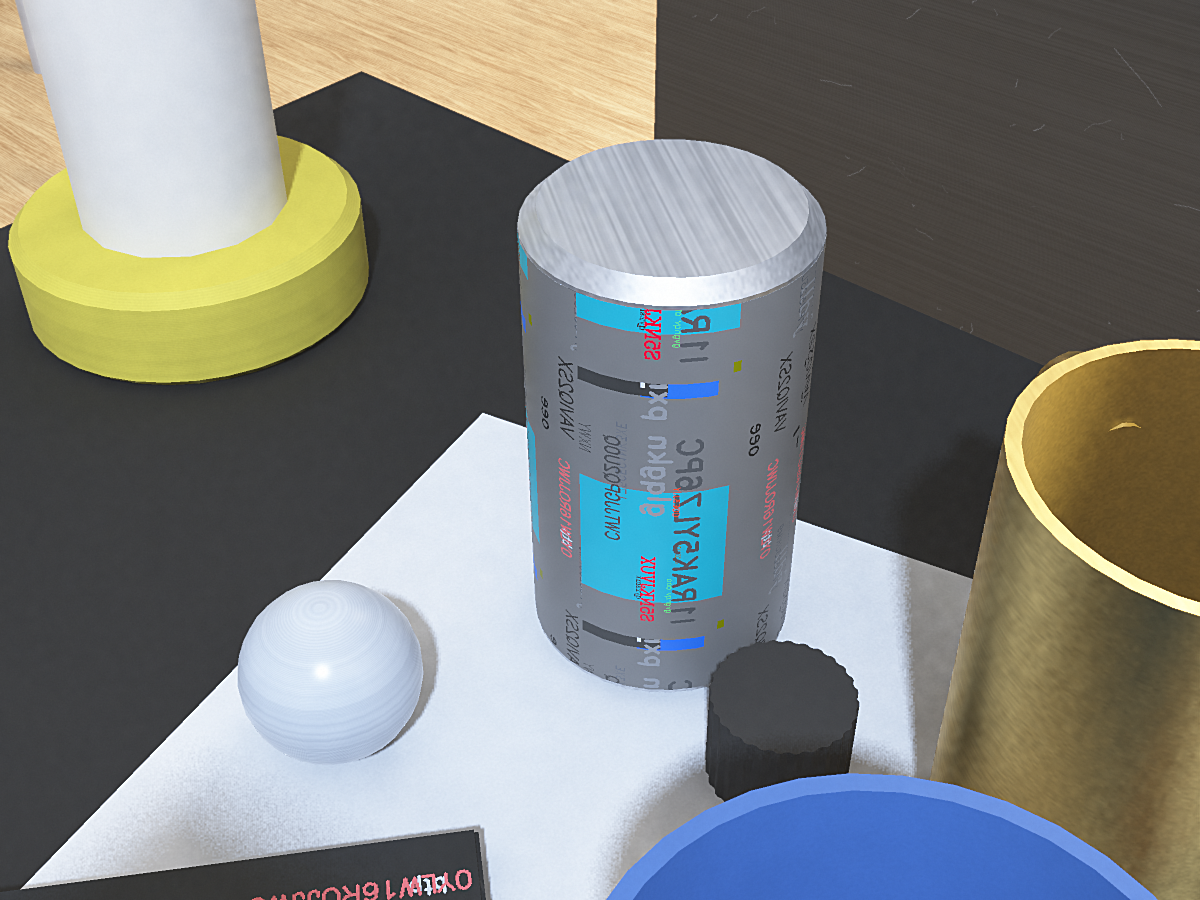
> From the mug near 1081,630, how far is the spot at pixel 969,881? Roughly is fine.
54 mm
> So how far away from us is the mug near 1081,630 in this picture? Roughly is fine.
246 mm
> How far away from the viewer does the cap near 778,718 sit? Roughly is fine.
327 mm
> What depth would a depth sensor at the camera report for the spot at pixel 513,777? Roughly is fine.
347 mm
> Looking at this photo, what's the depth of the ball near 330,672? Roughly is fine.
324 mm
